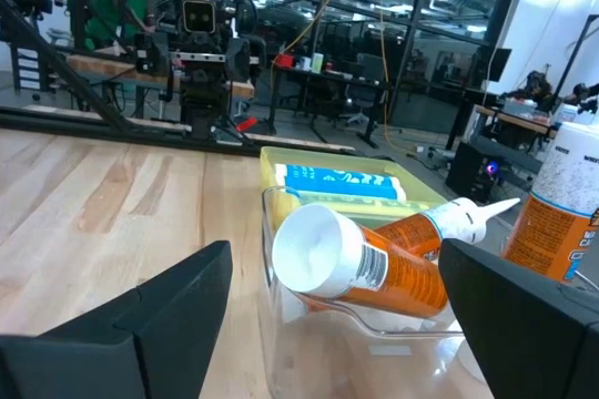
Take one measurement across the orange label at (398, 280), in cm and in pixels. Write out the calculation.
Actual span ≈ 3.9 cm
Endpoints: (389, 310), (407, 252)
Apparent span = √((407 - 389)² + (310 - 252)²) = 61 px
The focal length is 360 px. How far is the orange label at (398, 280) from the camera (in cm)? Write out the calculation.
Distance from the camera = focal length × actual span / apparent span = 360 × 3.9 / 61 = 23.0 cm
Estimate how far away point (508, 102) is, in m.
3.471
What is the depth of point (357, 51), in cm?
449.1
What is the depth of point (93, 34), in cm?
167.5
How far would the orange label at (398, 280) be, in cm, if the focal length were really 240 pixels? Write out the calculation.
Distance from the camera = focal length × actual span / apparent span = 240 × 3.9 / 61 = 15.3 cm
